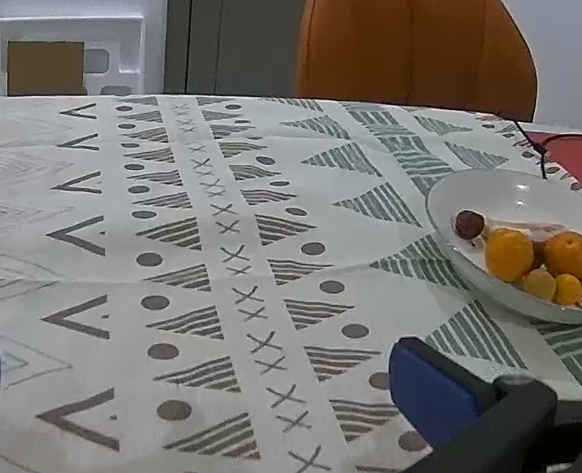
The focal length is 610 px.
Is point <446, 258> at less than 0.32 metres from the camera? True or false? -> False.
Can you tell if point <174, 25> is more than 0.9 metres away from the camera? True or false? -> True.
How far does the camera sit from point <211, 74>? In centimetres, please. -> The depth is 189.5 centimetres.
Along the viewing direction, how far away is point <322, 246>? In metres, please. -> Its depth is about 0.471 metres.
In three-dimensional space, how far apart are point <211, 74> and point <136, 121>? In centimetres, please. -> Somewhere around 133.8 centimetres.
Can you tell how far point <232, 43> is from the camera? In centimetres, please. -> Looks like 185.5 centimetres.
